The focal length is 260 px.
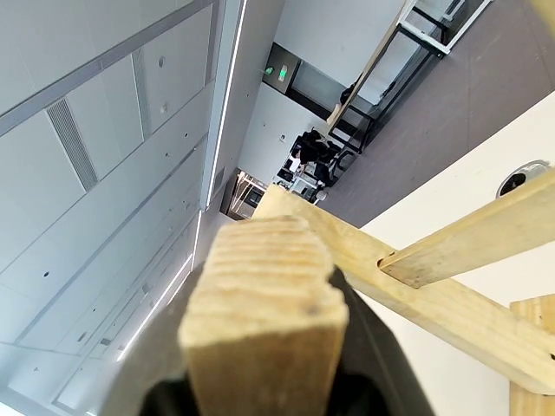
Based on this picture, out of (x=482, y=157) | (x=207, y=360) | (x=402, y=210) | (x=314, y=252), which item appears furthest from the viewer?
(x=402, y=210)

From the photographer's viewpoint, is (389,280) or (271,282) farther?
(389,280)

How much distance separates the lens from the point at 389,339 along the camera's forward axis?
0.068 meters

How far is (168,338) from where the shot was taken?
0.064 m

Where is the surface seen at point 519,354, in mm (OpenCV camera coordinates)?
(138, 71, 145)

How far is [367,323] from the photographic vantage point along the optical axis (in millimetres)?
67

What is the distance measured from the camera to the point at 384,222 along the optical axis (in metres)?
0.581

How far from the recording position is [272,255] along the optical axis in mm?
77

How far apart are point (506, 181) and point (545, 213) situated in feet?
0.953

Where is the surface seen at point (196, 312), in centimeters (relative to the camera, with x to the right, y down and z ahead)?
(-1.9, 2.1, 6.5)

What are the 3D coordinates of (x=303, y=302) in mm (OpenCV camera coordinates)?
(7, 18, 64)

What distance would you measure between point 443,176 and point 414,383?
1.577 feet

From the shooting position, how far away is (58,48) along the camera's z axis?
1475 mm

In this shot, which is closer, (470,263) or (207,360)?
(207,360)

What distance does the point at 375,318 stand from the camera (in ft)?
0.235

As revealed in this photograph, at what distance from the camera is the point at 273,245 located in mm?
81

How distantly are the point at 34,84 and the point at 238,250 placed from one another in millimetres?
2081

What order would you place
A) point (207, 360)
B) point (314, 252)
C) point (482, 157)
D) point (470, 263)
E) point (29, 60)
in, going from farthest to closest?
point (29, 60) → point (482, 157) → point (470, 263) → point (314, 252) → point (207, 360)

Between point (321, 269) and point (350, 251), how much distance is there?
76 mm

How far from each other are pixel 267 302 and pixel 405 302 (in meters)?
0.103

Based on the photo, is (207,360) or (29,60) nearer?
(207,360)

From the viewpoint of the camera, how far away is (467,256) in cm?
12.3
